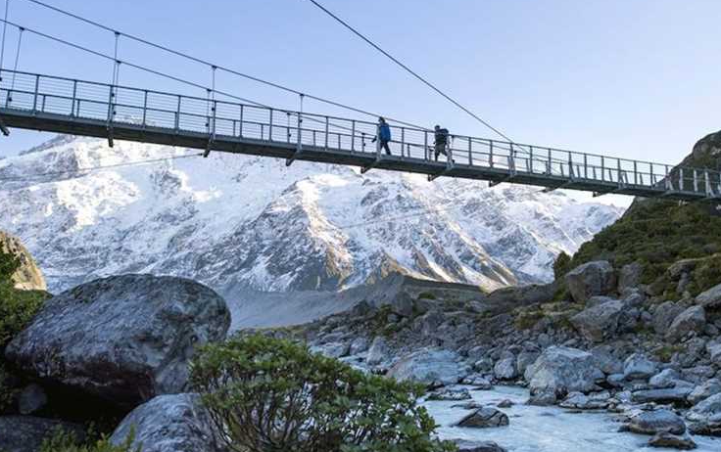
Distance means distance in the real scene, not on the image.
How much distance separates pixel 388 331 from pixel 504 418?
2331 centimetres

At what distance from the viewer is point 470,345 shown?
28179mm

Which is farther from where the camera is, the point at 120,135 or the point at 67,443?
the point at 120,135

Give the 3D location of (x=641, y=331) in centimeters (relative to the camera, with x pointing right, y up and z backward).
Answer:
(988, -371, -2217)

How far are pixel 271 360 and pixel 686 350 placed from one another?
17.7 m

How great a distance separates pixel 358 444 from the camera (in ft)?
13.7

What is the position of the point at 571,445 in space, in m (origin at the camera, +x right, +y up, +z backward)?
(3.88, -4.04, -11.54)

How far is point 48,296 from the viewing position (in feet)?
25.9

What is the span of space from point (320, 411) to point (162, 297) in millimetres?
2422

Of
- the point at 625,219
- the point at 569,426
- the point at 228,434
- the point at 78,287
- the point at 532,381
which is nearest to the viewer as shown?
the point at 228,434

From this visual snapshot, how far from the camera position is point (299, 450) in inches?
173

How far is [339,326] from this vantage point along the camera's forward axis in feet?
153

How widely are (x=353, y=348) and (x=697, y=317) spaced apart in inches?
775

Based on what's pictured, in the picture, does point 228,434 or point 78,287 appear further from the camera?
point 78,287

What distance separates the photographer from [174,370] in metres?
5.76

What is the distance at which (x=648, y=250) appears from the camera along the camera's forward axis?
3182 centimetres

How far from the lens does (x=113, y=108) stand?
17.8 m

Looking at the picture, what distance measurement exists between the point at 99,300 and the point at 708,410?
1200 cm

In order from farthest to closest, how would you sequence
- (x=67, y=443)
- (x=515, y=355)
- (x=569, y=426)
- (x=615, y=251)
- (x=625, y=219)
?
(x=625, y=219) → (x=615, y=251) → (x=515, y=355) → (x=569, y=426) → (x=67, y=443)

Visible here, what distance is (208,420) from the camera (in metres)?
4.59

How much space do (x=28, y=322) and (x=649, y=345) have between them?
1889 centimetres

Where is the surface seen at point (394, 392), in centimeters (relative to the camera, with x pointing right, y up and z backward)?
(24, -119, -448)

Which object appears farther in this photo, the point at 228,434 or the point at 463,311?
the point at 463,311
